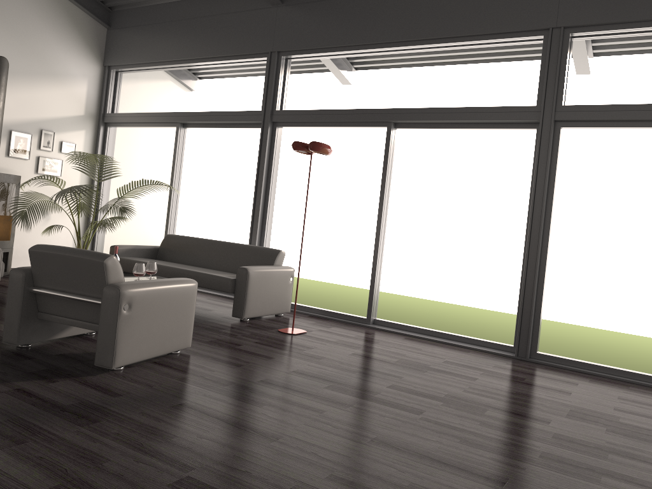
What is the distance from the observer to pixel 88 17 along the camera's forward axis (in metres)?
8.28

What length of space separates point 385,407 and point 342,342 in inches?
69.7

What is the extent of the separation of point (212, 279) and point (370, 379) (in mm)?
2311

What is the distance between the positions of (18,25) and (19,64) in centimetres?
50

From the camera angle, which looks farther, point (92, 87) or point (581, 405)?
point (92, 87)

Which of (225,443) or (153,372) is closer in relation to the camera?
(225,443)

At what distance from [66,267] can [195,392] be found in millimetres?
1195

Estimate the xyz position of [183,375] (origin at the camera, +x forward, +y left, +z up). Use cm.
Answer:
(355, 89, -96)

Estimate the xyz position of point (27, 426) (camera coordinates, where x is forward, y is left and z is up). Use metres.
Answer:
(2.52, 1.34, -0.91)

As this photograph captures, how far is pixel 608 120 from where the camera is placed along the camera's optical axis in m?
4.98

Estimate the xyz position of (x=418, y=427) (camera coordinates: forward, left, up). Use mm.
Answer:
(3063, -500, -1112)

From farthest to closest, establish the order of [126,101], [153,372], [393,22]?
1. [126,101]
2. [393,22]
3. [153,372]

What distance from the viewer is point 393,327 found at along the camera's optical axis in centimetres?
602

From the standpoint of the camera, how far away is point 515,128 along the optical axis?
5.48 m

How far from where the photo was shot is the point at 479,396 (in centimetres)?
379

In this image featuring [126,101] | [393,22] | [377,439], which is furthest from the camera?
[126,101]

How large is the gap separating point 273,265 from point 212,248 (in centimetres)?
102

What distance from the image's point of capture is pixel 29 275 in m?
3.73

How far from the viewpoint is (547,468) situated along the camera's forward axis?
2689 millimetres

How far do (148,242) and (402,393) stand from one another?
6936 millimetres

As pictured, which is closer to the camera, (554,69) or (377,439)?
(377,439)

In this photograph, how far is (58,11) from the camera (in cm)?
789

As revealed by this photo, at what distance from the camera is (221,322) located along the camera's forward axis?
213 inches
